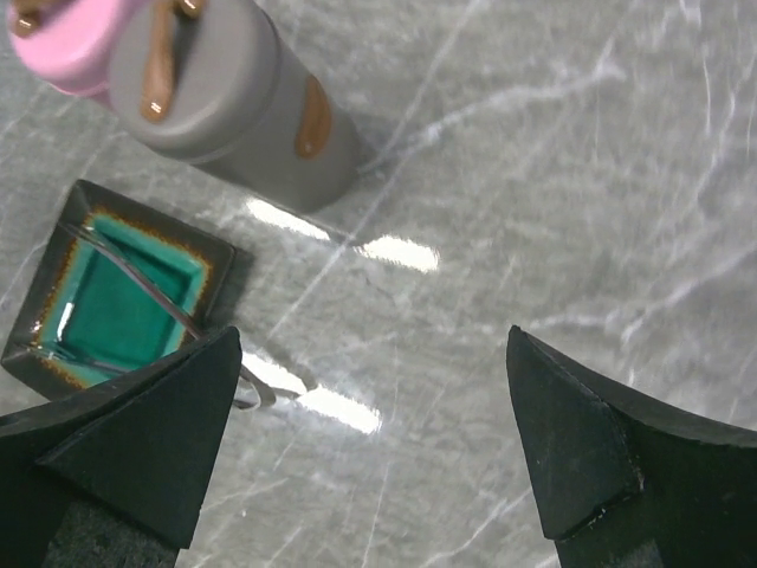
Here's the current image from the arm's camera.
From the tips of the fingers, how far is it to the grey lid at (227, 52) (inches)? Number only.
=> 7.6
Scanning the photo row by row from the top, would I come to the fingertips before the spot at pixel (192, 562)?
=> yep
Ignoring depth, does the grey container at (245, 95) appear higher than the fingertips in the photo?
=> yep
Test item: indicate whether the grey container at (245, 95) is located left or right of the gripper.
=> left
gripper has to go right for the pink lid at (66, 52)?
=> nope
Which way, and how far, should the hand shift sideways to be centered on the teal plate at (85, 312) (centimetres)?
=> left 29.7
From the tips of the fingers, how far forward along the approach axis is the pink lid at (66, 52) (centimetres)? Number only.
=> 21.4
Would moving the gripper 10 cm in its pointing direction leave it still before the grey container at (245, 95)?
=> yep
